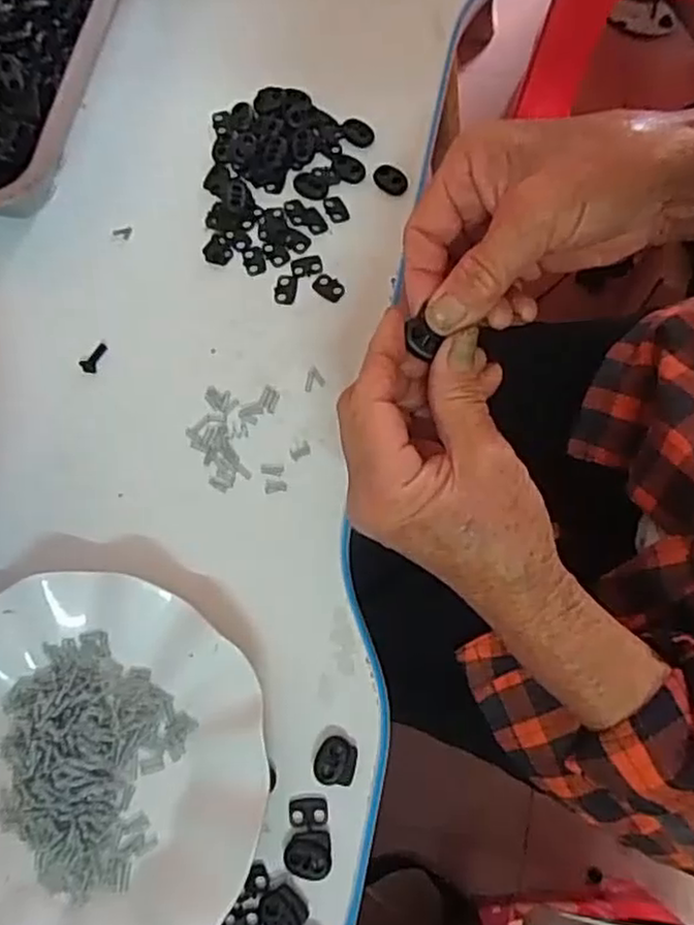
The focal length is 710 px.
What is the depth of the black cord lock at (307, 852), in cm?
32.1
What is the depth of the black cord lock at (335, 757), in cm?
33.2
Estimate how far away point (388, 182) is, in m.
0.415
